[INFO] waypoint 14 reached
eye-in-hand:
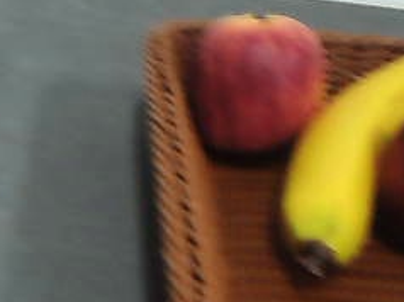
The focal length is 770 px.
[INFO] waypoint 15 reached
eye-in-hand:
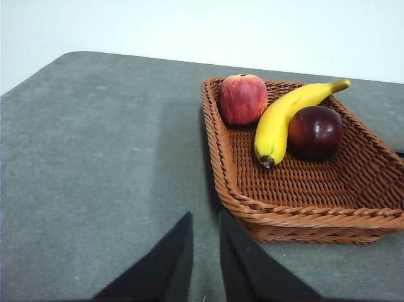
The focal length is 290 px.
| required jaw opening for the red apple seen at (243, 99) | 6.6 centimeters |
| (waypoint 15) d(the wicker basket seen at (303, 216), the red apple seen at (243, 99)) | 20.8 centimeters |
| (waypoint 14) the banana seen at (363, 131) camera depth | 36.7 centimeters |
